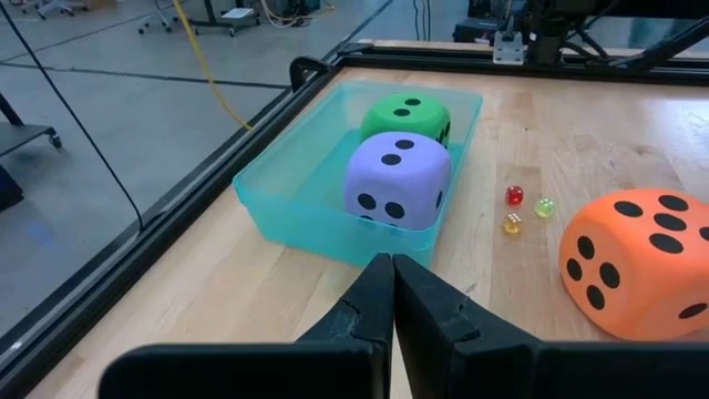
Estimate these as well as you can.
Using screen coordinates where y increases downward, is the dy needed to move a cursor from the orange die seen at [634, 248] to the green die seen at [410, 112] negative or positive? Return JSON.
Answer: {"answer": "negative"}
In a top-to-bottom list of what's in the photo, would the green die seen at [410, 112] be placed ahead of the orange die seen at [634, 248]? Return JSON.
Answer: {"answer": "yes"}
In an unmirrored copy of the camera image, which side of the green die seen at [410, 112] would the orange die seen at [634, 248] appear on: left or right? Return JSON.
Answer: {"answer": "right"}
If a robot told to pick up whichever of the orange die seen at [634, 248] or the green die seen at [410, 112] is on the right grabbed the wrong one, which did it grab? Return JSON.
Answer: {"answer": "the green die"}
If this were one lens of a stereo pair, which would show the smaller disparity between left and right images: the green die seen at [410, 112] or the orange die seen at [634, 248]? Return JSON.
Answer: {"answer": "the green die"}
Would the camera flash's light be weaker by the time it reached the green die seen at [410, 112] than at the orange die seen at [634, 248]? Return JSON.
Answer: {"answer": "yes"}
